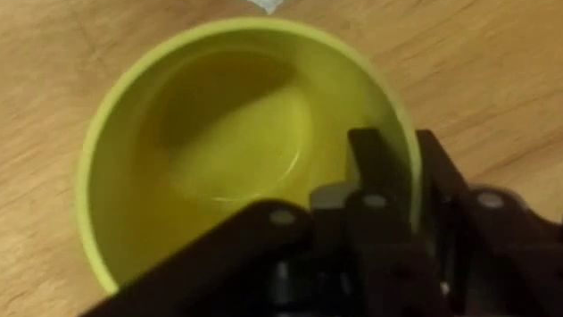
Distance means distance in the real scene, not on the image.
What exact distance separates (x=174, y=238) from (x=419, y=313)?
0.119 m

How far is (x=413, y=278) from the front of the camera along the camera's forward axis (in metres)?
0.098

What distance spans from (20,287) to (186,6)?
0.111 metres

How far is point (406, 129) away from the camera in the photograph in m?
0.157

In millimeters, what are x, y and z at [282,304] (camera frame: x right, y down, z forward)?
(0, 27, 125)

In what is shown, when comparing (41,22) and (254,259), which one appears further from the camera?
(41,22)

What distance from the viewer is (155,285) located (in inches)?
4.05

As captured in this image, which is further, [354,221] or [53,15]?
[53,15]

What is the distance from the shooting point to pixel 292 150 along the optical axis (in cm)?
22.1

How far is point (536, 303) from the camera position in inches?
3.73

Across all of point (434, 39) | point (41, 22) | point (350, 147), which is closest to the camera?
point (350, 147)

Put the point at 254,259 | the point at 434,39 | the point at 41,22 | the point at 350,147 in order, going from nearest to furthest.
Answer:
the point at 254,259
the point at 350,147
the point at 41,22
the point at 434,39

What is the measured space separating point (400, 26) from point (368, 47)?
1.4 cm

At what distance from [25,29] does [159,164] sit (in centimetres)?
6.4

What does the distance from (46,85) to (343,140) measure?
100 mm

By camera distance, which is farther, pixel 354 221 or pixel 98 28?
pixel 98 28

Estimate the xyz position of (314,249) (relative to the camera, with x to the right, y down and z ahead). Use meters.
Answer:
(0.006, 0.017, 0.123)

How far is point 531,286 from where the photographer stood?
9.7 centimetres

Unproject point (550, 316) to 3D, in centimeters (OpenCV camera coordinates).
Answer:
(3.6, 2.1, 9.1)

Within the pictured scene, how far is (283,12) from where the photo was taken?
0.737 ft

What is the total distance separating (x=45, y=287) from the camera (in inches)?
9.01

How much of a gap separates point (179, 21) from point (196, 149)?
0.044 meters

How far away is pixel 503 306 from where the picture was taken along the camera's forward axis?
107mm
